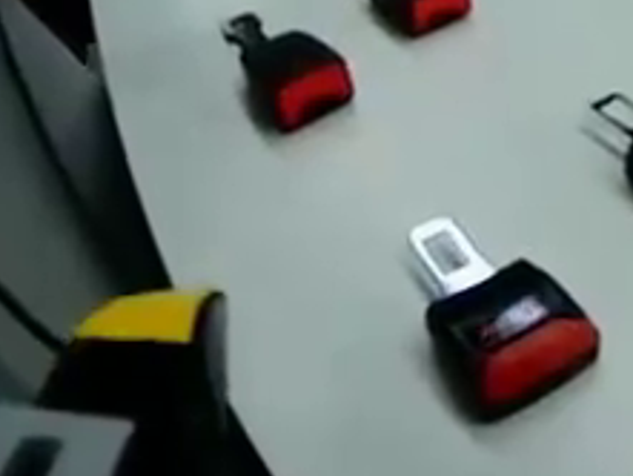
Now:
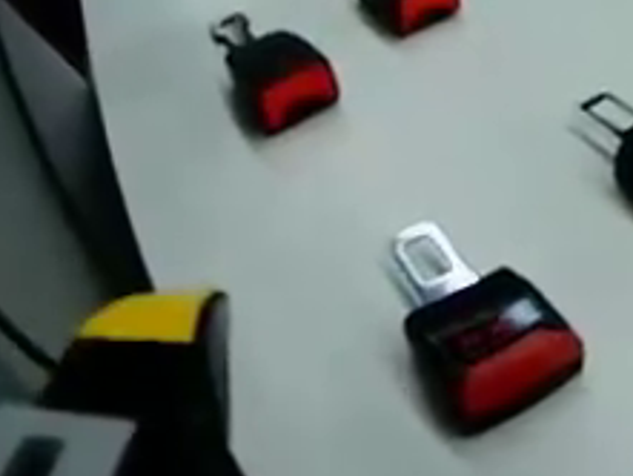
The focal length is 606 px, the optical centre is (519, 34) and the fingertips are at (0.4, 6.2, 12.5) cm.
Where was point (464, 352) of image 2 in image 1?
[485, 342]
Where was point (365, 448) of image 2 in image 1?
[386, 438]
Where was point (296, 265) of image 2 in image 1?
[312, 259]
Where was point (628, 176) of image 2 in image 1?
out of view
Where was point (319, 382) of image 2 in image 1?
[339, 373]
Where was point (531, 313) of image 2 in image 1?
[548, 305]
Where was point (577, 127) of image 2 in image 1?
[587, 127]
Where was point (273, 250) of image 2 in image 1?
[289, 245]
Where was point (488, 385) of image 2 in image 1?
[508, 374]
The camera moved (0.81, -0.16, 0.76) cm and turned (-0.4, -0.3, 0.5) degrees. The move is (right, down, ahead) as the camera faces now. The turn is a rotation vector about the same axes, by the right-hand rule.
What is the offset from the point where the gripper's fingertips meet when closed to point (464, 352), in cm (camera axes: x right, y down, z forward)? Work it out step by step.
In image 1: (485, 342)
Lens distortion: too large to triangulate
Estimated depth ≈ 17.5 cm
Right of the camera ≈ -1.8 cm
Down from the camera ≈ 10.2 cm
Offset = (right, down, depth) - fingertips = (-1.8, 10.2, 17.5) - (0.4, 6.2, 12.5) = (-2.2, 4.0, 5.0) cm
Would closing now pinch that exact spot? no
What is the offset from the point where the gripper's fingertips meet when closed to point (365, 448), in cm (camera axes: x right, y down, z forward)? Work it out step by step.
In image 1: (386, 438)
Lens distortion: too large to triangulate
Estimated depth ≈ 16.9 cm
Right of the camera ≈ -5.3 cm
Down from the camera ≈ 14.3 cm
Offset = (right, down, depth) - fingertips = (-5.3, 14.3, 16.9) - (0.4, 6.2, 12.5) = (-5.7, 8.1, 4.4) cm
Would closing now pinch that exact spot? no
